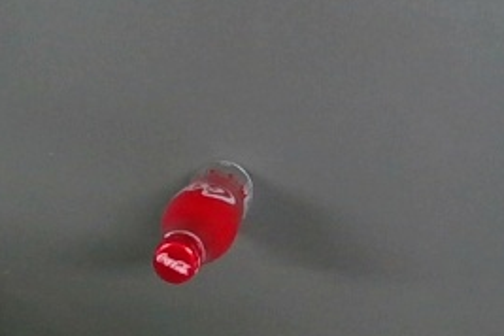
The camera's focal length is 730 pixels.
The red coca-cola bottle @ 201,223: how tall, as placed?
I'd say 8 in.
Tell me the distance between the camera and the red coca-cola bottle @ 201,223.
Close to 18 in.
